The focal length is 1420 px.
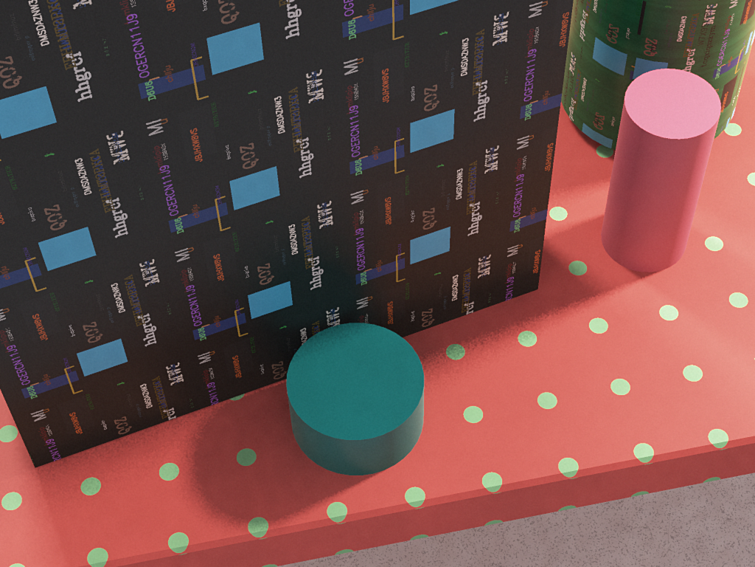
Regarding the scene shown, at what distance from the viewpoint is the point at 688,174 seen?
1.796ft

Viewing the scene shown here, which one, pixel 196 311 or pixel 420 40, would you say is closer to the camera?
pixel 420 40

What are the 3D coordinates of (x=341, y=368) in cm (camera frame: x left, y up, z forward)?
(1.4, -3.2, 53.9)

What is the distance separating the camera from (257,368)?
1.816 feet

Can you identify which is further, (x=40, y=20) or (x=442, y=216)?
(x=442, y=216)

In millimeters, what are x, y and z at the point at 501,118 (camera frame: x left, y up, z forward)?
(-43, 57, 494)

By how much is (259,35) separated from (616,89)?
0.227 meters

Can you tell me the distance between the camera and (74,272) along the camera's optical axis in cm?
46.7

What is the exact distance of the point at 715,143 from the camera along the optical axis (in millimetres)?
637

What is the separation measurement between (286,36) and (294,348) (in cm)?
16.3

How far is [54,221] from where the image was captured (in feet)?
1.461

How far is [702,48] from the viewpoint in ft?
1.881

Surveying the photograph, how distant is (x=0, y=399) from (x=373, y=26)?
0.234 meters

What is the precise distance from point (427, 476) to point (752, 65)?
0.870ft

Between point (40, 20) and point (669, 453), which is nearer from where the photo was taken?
point (40, 20)

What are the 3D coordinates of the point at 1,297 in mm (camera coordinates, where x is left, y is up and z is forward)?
(122, -4, 463)

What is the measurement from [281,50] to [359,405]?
15.6cm

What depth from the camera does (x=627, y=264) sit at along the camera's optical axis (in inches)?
23.45

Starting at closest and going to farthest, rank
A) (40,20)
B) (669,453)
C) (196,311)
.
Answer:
(40,20)
(196,311)
(669,453)

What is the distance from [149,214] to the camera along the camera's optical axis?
46.0 centimetres

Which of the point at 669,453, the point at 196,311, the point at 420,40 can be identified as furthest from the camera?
the point at 669,453

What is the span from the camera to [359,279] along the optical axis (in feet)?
1.754

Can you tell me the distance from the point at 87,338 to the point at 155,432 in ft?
0.234
